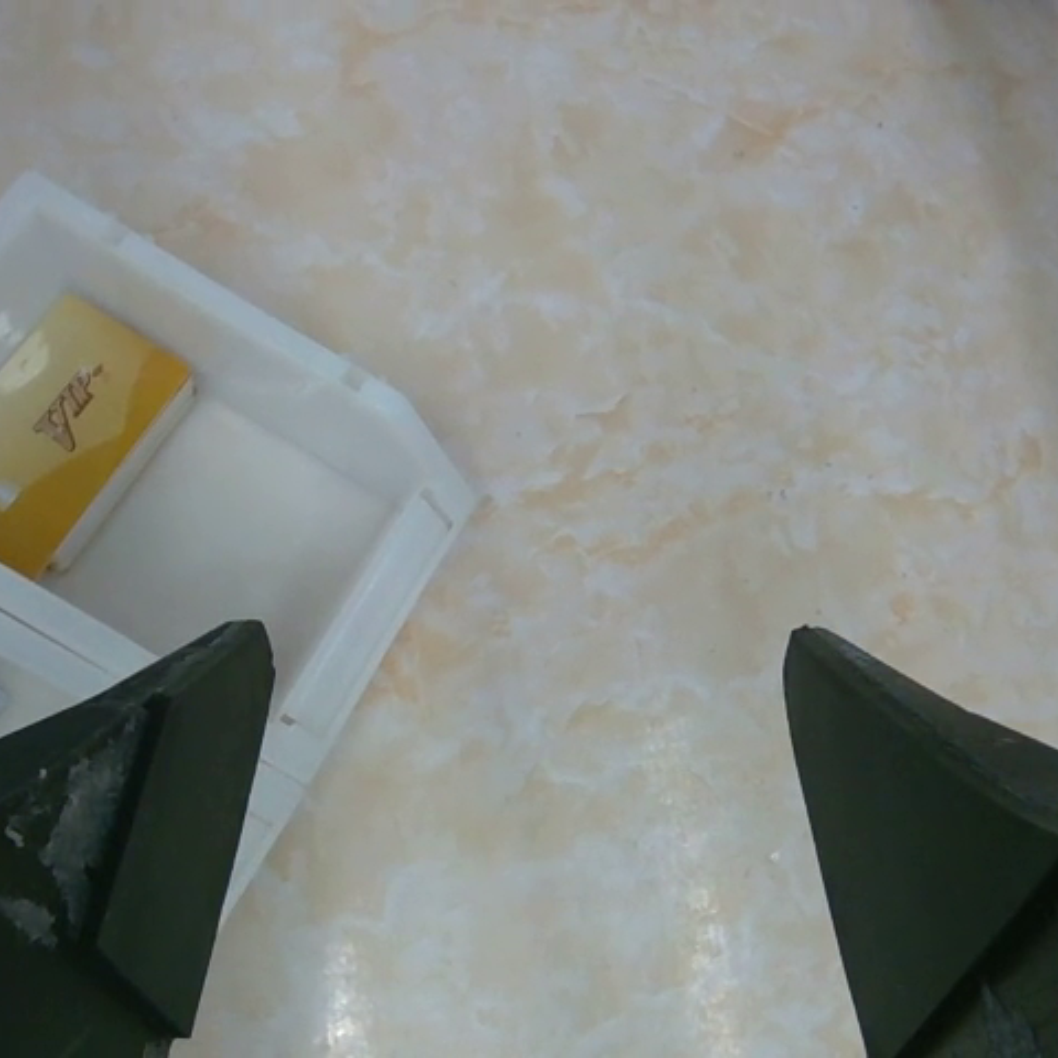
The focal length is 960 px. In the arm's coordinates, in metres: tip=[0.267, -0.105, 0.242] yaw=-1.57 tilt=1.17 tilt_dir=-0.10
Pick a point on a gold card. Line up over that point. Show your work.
Gold card: at (80, 406)
Going straight down, the gripper lands at: (384, 749)
Error right in the image ≈ -0.117 m
Error up in the image ≈ 0.115 m
Image right, in the arm's axes = (cos(yaw), sin(yaw)) = (cos(-1.57), sin(-1.57)) = (0.001, -1.000)
Image up, in the arm's axes = (-sin(yaw), cos(yaw)) = (1.000, 0.001)
Move = error right * image right + error up * image up = -0.117 * (0.001, -1.000) + 0.115 * (1.000, 0.001) = (0.115, 0.117) m
Goal = tip + move = (0.267, -0.105) + (0.115, 0.117) = (0.382, 0.012) m
Distance to move = sqrt(0.115^2 + 0.117^2) = 0.164 m
Lined up already (within 0.02 m)? 0.164 >= 0.02, so no
